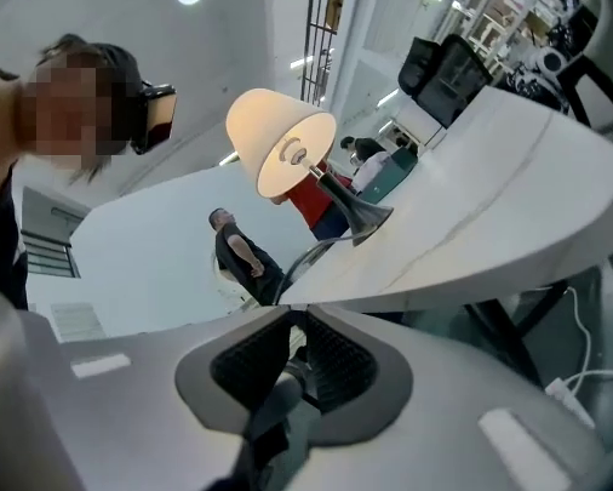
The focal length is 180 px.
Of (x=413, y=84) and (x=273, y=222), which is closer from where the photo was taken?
(x=413, y=84)

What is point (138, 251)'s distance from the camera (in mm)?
1946

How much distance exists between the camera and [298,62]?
362.9 cm

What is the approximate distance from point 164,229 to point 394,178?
2.675 m

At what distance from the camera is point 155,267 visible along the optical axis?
1961 millimetres

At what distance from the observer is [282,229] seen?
93.37 inches

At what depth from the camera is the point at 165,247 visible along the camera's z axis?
2033mm

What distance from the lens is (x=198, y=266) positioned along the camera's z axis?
81.83 inches

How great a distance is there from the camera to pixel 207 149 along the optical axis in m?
4.800

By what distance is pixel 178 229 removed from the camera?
2113mm

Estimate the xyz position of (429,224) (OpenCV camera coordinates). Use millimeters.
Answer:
(94, -13, 125)

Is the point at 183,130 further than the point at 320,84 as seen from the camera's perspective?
Yes

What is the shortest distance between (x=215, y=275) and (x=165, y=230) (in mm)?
945

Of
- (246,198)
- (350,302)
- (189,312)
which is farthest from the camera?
(246,198)

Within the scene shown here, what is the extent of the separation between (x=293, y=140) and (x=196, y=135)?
19.368 feet

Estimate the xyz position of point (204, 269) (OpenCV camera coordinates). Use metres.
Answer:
(-1.246, 0.324, 2.083)

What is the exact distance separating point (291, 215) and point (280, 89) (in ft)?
15.270

